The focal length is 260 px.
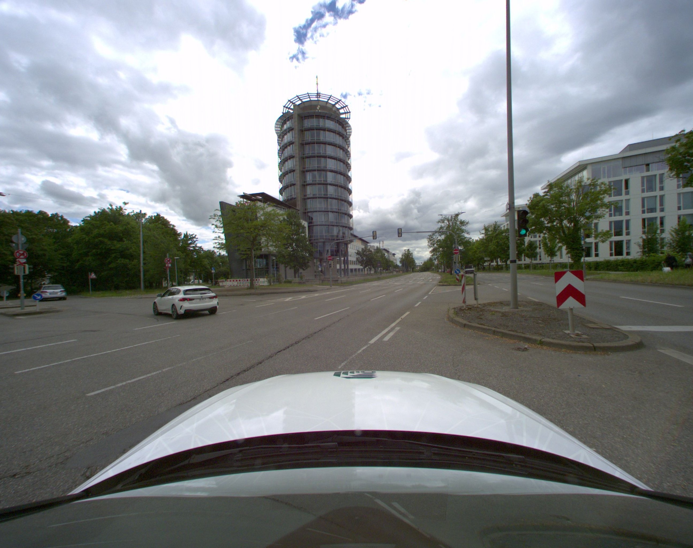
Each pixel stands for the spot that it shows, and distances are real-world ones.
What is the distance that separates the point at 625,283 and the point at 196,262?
2342 inches

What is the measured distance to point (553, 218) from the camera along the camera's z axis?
29412mm

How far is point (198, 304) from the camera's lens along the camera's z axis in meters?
11.2

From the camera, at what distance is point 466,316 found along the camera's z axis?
300 inches

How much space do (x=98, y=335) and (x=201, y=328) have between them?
3.52 m

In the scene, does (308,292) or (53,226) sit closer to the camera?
(308,292)

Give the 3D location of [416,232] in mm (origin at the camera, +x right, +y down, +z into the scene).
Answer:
(7226, -4372, 28637)

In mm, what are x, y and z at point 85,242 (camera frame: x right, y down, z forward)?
(-33255, -3700, 32469)

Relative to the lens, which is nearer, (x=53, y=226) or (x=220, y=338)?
(x=220, y=338)

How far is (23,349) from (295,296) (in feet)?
50.0

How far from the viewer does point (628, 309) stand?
8.08 meters

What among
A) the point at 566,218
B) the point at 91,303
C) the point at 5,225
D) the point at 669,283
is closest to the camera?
the point at 669,283

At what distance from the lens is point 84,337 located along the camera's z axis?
867 cm

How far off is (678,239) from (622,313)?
42789 millimetres

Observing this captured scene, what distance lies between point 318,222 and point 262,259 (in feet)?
58.2

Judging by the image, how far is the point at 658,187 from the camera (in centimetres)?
4340

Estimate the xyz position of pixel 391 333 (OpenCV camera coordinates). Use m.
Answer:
(1.02, 1.54, 6.66)

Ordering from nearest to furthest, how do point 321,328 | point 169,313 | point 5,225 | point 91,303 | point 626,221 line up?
point 321,328 → point 169,313 → point 91,303 → point 5,225 → point 626,221

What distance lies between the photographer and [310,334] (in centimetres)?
700

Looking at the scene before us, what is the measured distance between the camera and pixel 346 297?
1830cm

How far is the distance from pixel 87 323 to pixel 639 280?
29401 millimetres

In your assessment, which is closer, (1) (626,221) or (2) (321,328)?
(2) (321,328)

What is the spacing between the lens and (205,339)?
23.4 feet
